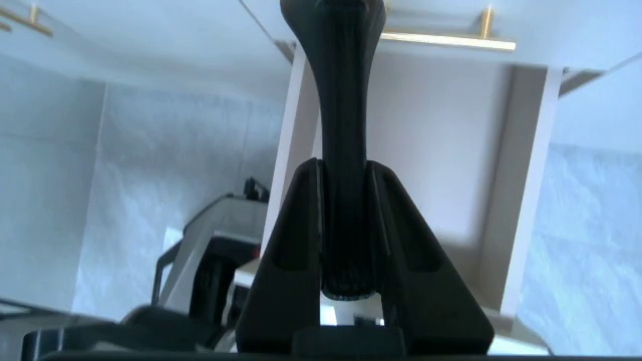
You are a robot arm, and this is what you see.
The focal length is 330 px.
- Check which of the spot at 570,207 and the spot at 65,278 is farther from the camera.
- The spot at 65,278.
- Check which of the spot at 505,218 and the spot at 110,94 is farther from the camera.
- The spot at 110,94.
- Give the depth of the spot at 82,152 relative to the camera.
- Around 1116mm.
